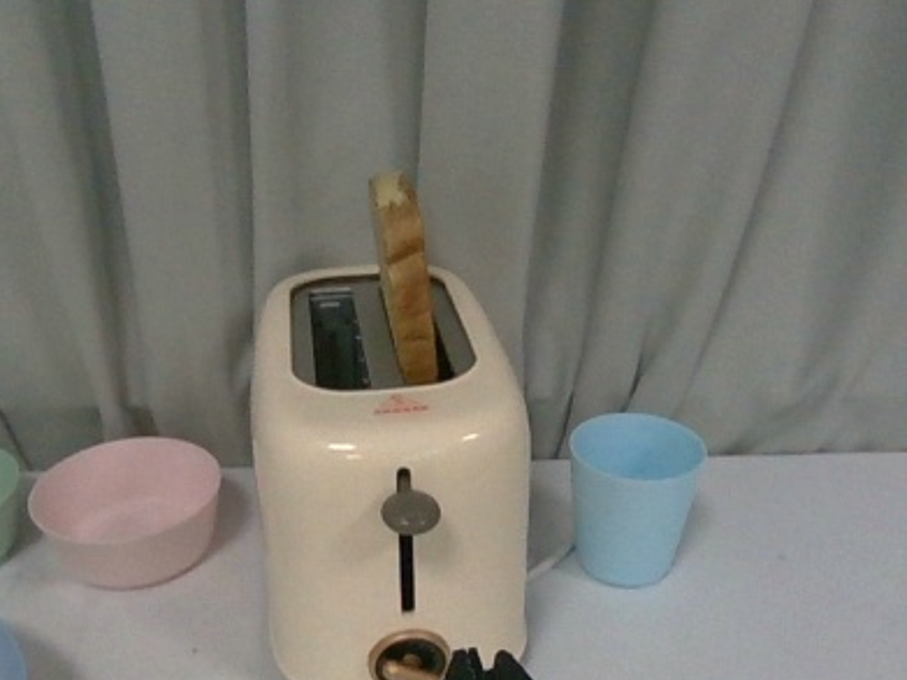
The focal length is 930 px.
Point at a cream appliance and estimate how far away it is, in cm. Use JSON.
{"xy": [393, 483], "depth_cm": 39.0}
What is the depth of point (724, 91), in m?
0.487
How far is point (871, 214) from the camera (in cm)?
54.0
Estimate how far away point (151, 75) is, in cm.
48.5
